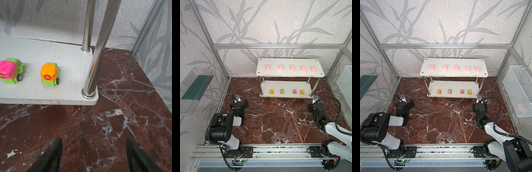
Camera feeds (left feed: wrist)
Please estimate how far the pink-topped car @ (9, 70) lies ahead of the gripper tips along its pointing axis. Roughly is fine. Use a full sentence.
The approach depth from the fingertips to the pink-topped car @ (9, 70) is about 10cm.
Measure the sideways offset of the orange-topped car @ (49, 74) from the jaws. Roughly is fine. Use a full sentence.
The side-to-side move that centers the gripper on the orange-topped car @ (49, 74) is 7cm left.
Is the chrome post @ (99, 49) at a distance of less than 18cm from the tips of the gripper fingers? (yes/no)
Yes
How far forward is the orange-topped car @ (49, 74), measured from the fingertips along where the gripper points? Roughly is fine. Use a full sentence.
The along-axis distance from the fingertips to the orange-topped car @ (49, 74) works out to 10cm.
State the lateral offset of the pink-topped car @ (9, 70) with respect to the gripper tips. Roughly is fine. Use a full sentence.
The arm's lateral step to align the jaws with the pink-topped car @ (9, 70) is 14cm left.
